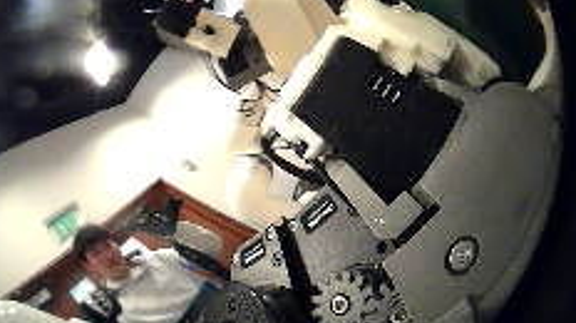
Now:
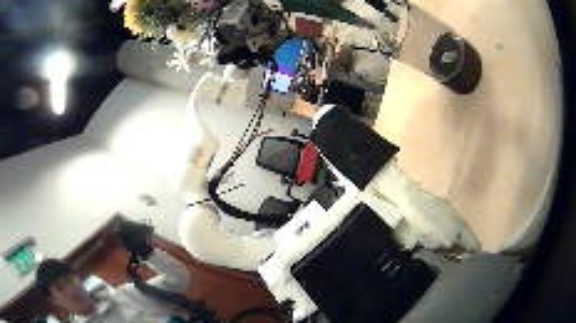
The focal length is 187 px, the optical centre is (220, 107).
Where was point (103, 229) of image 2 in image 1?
[143, 194]
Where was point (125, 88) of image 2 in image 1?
[166, 56]
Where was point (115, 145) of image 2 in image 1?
[156, 111]
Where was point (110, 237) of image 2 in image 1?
[150, 202]
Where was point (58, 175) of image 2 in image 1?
[99, 143]
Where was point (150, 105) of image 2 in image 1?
[190, 71]
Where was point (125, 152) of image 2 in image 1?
[166, 119]
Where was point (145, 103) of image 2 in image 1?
[186, 69]
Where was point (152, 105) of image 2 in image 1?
[193, 71]
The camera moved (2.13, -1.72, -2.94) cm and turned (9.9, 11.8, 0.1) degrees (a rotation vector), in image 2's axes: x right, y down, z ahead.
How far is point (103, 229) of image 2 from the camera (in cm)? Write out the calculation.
In image 1: (143, 194)
Lens distortion: too large to triangulate
Depth by eye ≈ 122.7 cm
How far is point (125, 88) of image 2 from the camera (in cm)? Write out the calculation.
In image 1: (166, 56)
Lens distortion: too large to triangulate
Depth by eye ≈ 297.7 cm
